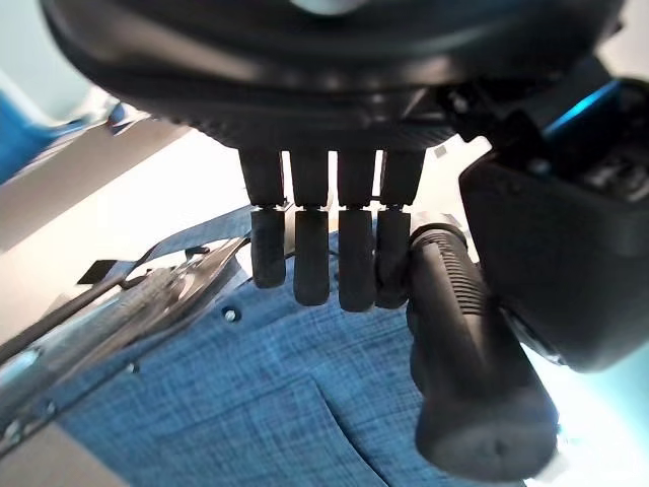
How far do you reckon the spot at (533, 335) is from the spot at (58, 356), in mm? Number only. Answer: 279
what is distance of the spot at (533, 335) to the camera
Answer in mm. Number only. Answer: 70
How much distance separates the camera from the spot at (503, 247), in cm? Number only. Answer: 6.6
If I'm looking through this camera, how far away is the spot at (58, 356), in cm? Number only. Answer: 20.9
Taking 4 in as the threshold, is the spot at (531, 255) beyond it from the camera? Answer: no
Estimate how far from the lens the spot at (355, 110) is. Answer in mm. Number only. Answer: 66
